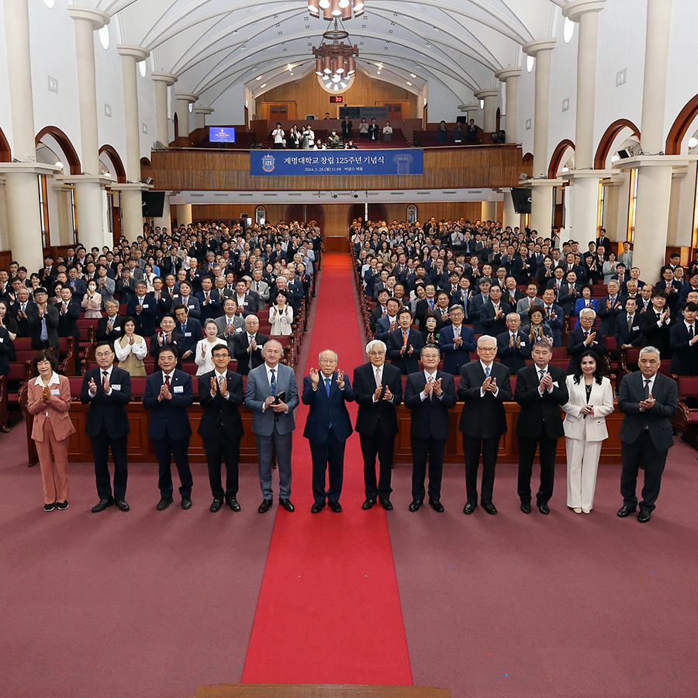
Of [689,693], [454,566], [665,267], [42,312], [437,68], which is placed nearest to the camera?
[689,693]

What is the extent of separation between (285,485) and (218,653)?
82.6 inches

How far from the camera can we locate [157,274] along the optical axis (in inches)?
561

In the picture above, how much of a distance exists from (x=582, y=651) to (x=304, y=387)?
2.96 metres

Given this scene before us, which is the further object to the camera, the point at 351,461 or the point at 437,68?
the point at 437,68

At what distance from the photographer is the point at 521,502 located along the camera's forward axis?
6180mm

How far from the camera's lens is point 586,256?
1362 centimetres

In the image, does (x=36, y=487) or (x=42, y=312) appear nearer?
(x=36, y=487)

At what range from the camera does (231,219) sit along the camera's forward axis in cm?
3328

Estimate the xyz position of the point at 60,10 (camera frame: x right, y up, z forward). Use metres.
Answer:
(-6.91, 8.12, 16.31)

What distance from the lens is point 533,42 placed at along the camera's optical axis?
20344mm

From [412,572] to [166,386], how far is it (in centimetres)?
257

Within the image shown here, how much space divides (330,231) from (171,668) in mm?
31999

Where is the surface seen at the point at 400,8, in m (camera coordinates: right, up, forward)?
(1.90, 12.53, 24.98)

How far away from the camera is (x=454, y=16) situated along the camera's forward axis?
946 inches

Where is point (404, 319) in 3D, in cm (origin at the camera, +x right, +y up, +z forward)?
(63, 33, 769)

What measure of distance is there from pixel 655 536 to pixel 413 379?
2.38 m

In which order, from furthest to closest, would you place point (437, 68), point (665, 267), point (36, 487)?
point (437, 68) → point (665, 267) → point (36, 487)

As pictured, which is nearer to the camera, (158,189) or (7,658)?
(7,658)

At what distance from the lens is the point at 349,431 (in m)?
5.96

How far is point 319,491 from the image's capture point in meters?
6.05

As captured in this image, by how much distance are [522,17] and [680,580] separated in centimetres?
1922

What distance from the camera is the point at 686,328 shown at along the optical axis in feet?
26.0
